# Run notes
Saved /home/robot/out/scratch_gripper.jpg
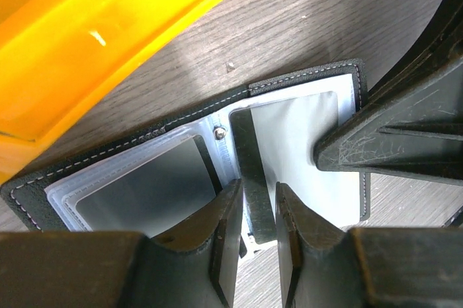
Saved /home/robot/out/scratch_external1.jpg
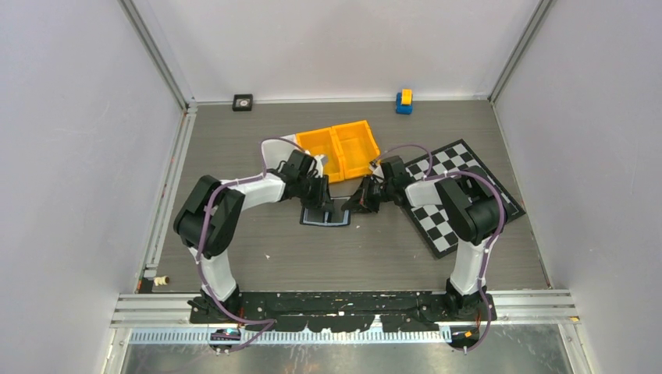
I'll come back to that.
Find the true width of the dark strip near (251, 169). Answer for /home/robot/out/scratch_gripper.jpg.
0.012 m, roughly.
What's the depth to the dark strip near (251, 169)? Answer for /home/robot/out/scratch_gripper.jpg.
The dark strip near (251, 169) sits about 0.149 m away.
